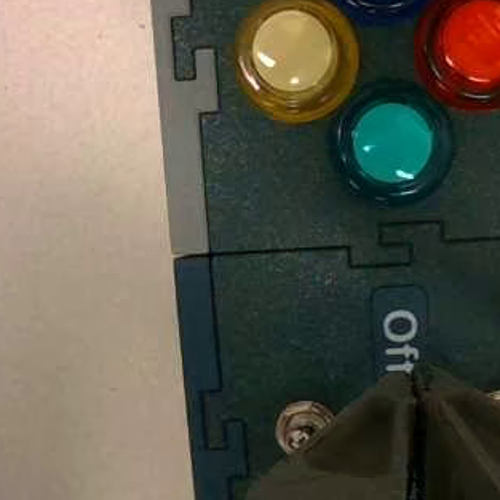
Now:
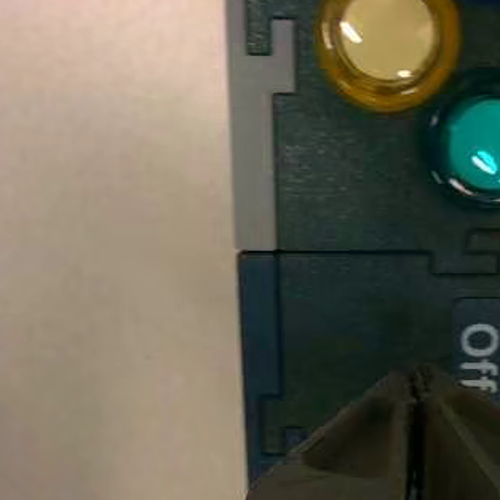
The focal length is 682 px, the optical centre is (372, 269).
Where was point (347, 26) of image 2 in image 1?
[259, 51]
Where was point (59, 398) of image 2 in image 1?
[28, 435]
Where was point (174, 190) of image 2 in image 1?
[133, 228]
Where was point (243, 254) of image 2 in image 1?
[179, 260]
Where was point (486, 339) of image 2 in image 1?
[406, 325]
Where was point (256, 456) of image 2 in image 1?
[201, 452]
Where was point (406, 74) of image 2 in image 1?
[313, 88]
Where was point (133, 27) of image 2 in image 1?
[91, 83]
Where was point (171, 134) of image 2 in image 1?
[129, 177]
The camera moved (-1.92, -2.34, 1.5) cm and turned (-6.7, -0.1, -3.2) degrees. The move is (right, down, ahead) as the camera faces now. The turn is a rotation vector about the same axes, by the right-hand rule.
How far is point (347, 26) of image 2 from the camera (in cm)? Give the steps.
In image 1: (259, 51)
Lens distortion: small
With the camera's turn undone = (259, 51) rotated by (6.7, 0.1, 3.2) degrees = (270, -47)
Parallax in x = 270 - 347 = -77 px
Pixels from centre = 270 - 372 = -102 px
Depth = (focal length * move right - pixels from centre * move ahead) / parallax = (682 * (-1.92) - (-102) * 1.5) / (-77) = (-1309.44 - (-153)) / (-77) = -1156.44 / (-77) = 15.0 cm
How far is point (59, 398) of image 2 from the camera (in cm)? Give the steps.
In image 1: (28, 435)
Lens distortion: small
With the camera's turn undone = (28, 435) rotated by (6.7, 0.1, 3.2) degrees = (30, 334)
Parallax in y = 334 - 398 = -64 px
Pixels from centre = 334 - 269 = 65 px
Depth = (focal length * move down - pixels from centre * move ahead) / parallax = (682 * (-2.34) - 65 * 1.5) / (-64) = (-1595.88 - 97.5) / (-64) = -1693.38 / (-64) = 26.5 cm
